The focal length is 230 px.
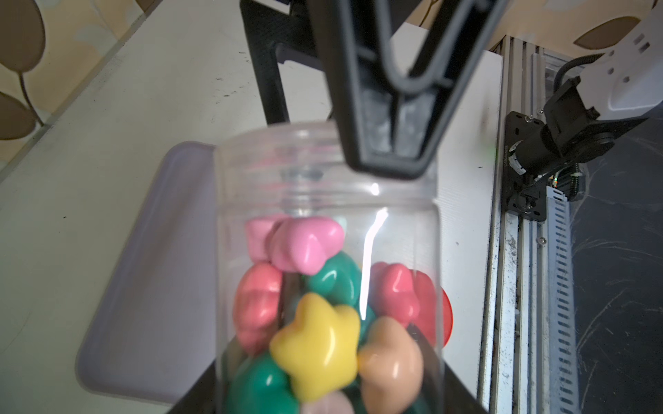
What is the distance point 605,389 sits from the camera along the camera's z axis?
0.31 m

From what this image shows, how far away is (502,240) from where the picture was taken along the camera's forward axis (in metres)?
0.36

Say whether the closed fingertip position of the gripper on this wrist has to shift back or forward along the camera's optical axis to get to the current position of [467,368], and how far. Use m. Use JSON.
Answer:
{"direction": "forward", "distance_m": 0.210}

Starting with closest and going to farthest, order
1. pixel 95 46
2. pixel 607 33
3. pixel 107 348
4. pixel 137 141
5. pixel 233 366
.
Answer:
pixel 233 366, pixel 107 348, pixel 137 141, pixel 95 46, pixel 607 33

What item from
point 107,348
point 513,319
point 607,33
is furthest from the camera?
point 607,33

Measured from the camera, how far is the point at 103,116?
1.220ft

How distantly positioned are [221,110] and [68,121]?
23.0 cm

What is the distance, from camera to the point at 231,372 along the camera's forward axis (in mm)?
60

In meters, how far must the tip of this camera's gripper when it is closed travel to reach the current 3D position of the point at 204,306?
0.27

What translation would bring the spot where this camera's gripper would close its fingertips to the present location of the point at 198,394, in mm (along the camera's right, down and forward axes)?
(-35, -4, -34)

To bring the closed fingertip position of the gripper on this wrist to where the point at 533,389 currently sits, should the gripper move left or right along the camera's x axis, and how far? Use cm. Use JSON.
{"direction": "right", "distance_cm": 26.3}

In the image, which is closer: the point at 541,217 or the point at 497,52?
the point at 541,217

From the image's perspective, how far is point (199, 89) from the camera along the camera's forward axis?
1.322 ft

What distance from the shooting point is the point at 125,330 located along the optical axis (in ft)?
0.92

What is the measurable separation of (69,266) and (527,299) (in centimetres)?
62.8

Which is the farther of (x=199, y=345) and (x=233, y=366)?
(x=199, y=345)

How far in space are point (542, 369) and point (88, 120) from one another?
748 millimetres

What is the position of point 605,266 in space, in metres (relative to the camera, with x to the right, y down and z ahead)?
(0.432, 0.089, 0.364)

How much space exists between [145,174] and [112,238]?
0.09 metres

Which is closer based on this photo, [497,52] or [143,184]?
[143,184]

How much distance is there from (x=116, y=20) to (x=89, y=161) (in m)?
0.28

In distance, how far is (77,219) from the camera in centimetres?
31.8

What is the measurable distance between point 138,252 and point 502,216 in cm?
54.3

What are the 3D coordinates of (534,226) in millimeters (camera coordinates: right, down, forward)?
(329, 32, 375)

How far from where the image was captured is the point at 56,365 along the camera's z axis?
26.6 cm

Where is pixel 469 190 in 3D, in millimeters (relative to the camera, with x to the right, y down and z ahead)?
(233, -24, 389)

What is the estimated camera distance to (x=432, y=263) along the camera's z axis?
0.07 metres
